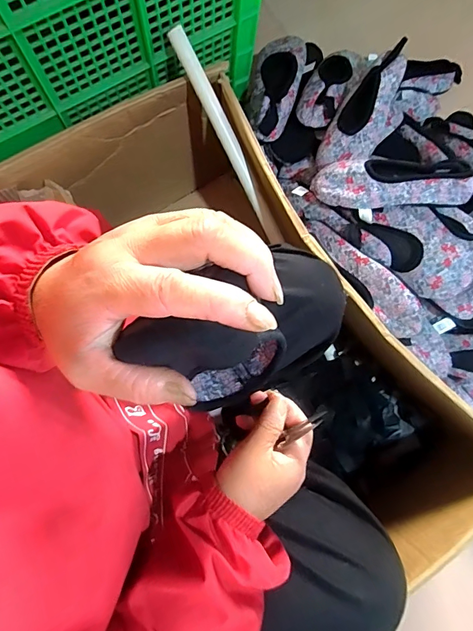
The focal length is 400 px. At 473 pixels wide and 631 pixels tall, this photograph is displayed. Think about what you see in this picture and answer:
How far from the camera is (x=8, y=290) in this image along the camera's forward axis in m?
0.227

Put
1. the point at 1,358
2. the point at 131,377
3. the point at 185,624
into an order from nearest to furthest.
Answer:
the point at 131,377 < the point at 1,358 < the point at 185,624

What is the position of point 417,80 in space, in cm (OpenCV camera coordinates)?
(40.3, -52.5, 91.2)

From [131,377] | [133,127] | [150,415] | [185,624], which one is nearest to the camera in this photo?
[131,377]

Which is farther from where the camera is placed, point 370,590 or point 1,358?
point 370,590

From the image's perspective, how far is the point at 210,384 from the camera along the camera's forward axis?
0.378 m

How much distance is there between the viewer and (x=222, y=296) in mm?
161

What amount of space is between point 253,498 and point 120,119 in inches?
21.97

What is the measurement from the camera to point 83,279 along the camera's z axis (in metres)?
0.186

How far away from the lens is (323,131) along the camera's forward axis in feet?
2.531

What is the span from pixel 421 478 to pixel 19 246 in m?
0.700

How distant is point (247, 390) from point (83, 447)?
0.162 metres

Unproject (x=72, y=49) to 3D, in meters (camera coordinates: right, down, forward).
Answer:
(-0.215, -0.348, 0.511)

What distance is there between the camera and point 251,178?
64.6 cm

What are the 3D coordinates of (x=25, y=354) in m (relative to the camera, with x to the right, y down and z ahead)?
(-0.128, 0.023, 0.240)

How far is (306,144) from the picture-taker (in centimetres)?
77.0

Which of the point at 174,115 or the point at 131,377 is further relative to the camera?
the point at 174,115

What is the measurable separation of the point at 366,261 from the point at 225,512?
0.481m

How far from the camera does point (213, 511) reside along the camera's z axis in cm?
32.5

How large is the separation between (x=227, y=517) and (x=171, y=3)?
24.46 inches

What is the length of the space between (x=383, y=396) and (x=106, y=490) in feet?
1.927

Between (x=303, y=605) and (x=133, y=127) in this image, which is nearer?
(x=303, y=605)

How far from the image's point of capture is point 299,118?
29.18 inches
